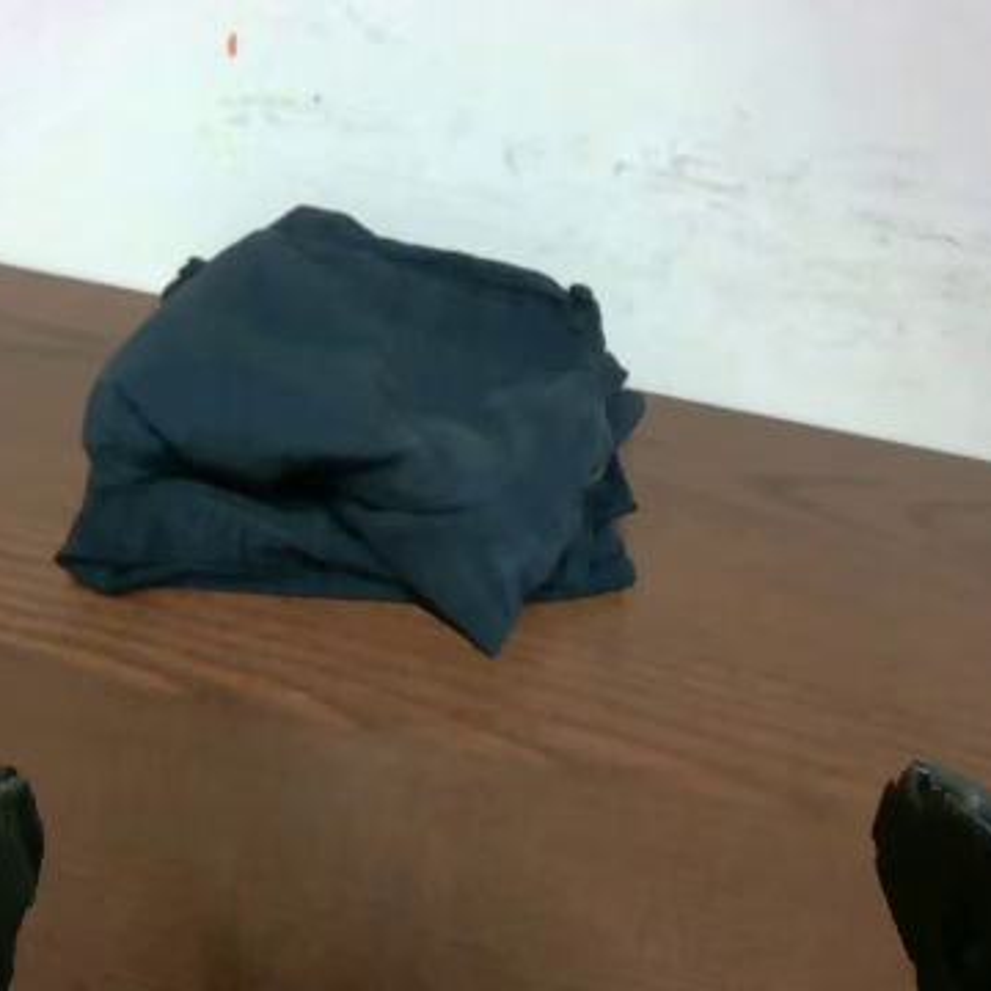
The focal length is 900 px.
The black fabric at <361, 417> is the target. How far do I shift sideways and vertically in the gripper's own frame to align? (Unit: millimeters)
39 millimeters to the left / 52 millimeters down
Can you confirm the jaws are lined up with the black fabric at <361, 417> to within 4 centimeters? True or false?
false
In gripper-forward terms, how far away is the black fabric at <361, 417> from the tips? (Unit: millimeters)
253 millimeters
